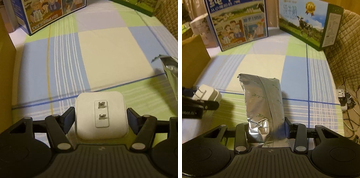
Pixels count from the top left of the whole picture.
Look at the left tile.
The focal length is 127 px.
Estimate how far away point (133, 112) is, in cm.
12.4
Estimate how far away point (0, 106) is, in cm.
15.2
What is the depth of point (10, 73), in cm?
21.6
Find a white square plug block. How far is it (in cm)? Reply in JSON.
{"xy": [101, 115], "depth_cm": 13.0}
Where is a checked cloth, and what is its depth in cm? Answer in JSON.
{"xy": [105, 48], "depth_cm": 29.2}
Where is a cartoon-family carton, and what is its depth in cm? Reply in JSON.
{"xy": [49, 0], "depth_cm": 26.5}
